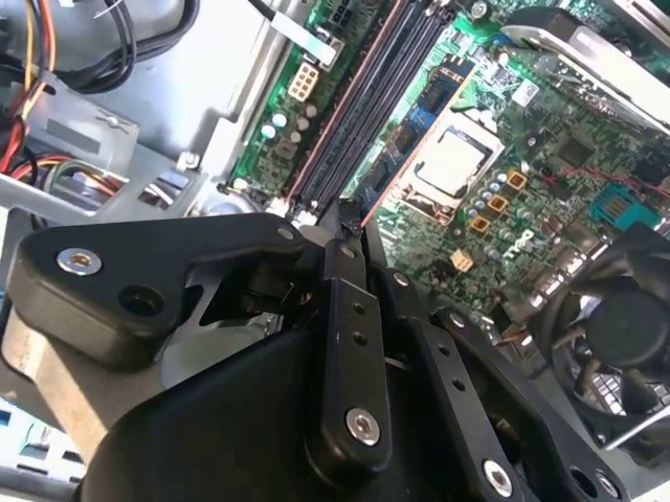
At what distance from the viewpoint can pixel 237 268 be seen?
0.326 feet

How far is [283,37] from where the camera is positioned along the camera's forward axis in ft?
0.78

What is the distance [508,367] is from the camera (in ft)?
0.34

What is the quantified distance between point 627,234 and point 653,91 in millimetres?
88

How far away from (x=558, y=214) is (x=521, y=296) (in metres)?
0.07

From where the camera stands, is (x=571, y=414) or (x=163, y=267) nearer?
(x=163, y=267)

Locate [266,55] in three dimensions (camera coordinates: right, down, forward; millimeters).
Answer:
(-40, -116, 246)

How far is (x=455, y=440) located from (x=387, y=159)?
0.11m

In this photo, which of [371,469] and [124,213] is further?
[124,213]

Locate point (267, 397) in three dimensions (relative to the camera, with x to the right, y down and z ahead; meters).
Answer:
(-0.011, 0.025, 0.069)

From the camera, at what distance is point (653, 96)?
18.2cm

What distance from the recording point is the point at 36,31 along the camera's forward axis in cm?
19.5

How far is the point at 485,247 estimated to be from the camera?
11.88 inches

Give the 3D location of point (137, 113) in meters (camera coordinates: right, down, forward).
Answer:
(-0.127, -0.089, 0.266)

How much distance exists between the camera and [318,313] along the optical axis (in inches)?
3.74

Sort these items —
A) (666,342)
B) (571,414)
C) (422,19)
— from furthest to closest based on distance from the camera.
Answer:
(571,414), (422,19), (666,342)

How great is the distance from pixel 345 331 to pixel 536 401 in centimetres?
4.9

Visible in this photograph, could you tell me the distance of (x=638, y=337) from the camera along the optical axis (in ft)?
0.68

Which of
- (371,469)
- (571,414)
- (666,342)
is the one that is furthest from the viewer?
(571,414)

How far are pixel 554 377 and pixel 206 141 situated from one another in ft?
0.90

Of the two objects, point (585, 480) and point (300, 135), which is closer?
point (585, 480)

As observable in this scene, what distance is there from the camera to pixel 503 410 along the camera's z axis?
9.5cm

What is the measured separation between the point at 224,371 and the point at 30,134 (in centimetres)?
21.4
